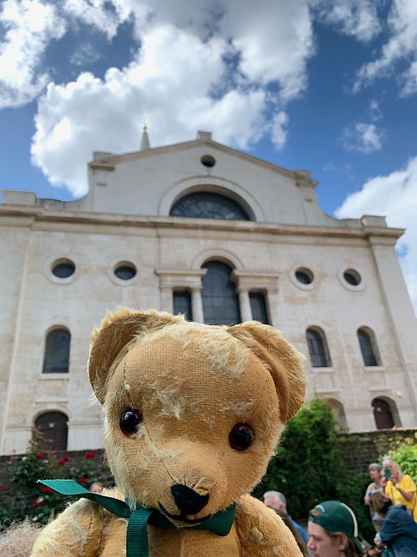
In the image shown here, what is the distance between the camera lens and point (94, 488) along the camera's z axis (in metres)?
5.79

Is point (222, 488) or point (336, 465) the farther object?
point (336, 465)

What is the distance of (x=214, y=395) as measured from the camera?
5.78ft

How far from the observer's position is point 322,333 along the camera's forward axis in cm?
1591

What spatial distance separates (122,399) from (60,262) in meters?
14.1

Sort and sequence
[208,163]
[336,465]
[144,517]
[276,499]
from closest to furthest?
[144,517]
[276,499]
[336,465]
[208,163]

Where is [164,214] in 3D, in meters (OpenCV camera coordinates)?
(-1.85, -2.67, 16.48)

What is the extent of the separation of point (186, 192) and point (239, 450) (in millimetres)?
16734

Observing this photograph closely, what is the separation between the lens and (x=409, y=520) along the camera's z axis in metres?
4.30

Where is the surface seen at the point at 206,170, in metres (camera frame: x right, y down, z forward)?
(-0.11, -5.00, 18.30)

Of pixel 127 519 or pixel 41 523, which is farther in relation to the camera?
pixel 41 523

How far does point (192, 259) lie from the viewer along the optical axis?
15.7 meters

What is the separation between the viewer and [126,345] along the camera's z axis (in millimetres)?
2107

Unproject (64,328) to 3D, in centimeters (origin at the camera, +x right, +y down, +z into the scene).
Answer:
(-511, 176, 1391)

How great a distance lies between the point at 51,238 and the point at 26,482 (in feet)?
29.9

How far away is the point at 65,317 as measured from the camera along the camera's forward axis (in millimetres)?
13930

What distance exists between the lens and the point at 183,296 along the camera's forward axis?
15.5 m

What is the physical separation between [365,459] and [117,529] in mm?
10455

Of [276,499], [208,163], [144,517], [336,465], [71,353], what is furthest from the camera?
[208,163]

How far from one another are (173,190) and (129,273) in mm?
4448

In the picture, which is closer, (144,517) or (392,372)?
(144,517)

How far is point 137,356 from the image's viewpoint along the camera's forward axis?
1891 millimetres

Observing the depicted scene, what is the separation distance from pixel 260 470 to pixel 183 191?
16.4 m
